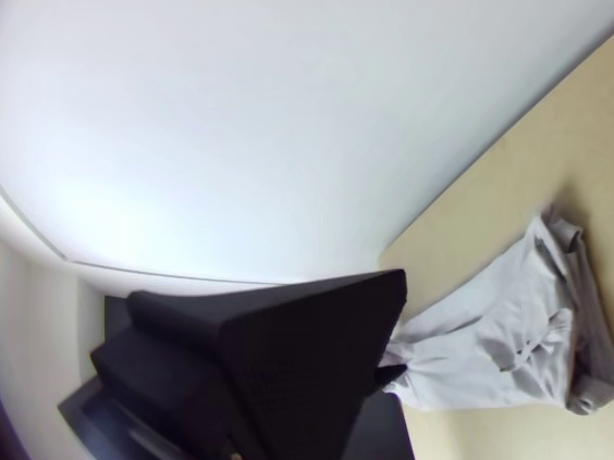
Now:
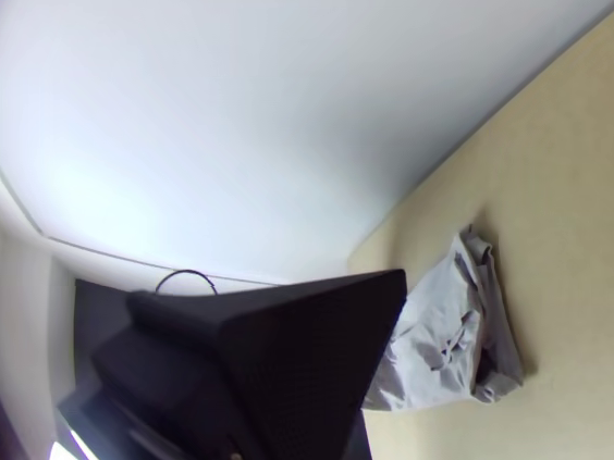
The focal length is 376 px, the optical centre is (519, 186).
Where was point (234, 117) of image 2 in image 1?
[249, 133]
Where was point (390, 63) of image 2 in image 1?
[412, 64]
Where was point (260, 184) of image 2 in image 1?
[283, 194]
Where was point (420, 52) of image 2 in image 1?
[445, 51]
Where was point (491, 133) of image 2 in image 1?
[526, 130]
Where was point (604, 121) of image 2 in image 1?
out of view
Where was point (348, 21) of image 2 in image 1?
[364, 23]
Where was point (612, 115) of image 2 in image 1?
out of view
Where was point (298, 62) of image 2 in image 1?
[312, 71]
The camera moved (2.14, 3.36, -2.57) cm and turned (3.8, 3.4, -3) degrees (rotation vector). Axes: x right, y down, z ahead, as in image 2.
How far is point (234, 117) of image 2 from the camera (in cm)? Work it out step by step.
Match in image 1: (249, 133)
Lens distortion: too large to triangulate
Estimated depth ≈ 42.7 cm
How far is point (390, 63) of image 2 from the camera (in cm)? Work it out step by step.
Match in image 1: (412, 64)
Lens distortion: too large to triangulate
Estimated depth ≈ 43.9 cm
